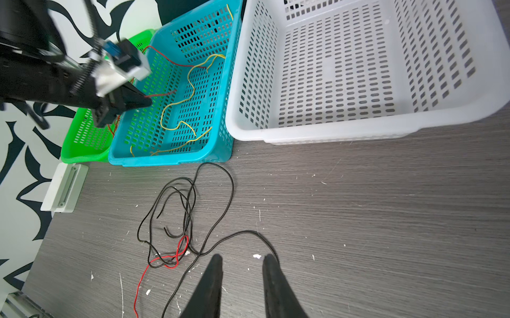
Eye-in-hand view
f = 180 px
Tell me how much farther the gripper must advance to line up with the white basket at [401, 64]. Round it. Approx. 23 cm
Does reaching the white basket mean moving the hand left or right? Right
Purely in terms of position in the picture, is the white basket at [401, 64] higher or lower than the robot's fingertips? Higher
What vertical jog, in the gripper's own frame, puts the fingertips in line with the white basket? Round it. Up by 9 cm
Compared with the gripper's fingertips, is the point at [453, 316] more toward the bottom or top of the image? Bottom
